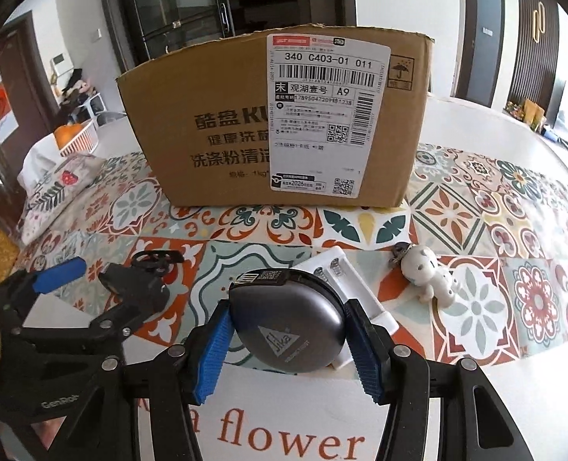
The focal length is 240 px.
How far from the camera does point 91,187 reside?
13.14 inches

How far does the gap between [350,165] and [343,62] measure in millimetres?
81

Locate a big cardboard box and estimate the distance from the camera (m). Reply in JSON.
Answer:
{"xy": [226, 150], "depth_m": 0.179}

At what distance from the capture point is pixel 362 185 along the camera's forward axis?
19.0 cm

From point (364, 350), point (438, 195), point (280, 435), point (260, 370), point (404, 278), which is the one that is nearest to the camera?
point (364, 350)

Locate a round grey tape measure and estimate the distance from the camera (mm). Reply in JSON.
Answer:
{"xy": [284, 325], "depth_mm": 94}

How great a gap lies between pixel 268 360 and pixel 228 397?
0.059 meters

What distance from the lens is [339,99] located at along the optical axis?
137 mm

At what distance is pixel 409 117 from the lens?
136 millimetres

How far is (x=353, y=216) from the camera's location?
211 mm

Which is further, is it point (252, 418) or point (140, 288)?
point (140, 288)

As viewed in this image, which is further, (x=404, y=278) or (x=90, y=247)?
(x=90, y=247)

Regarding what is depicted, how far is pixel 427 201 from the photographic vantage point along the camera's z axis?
21.4cm

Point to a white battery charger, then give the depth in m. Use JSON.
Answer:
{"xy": [333, 270], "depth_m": 0.167}

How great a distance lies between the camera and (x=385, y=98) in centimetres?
13.0

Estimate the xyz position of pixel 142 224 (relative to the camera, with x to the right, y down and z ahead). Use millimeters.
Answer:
(-163, -8, 242)

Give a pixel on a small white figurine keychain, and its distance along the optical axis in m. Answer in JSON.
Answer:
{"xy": [426, 272], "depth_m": 0.140}

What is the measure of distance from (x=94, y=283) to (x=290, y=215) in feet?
0.733

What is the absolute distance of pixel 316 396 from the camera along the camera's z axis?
122 mm

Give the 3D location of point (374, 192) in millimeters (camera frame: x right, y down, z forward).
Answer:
(77, -33, 193)

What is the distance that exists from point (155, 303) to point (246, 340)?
103mm

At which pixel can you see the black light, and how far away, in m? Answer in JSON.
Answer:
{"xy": [136, 286], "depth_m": 0.155}
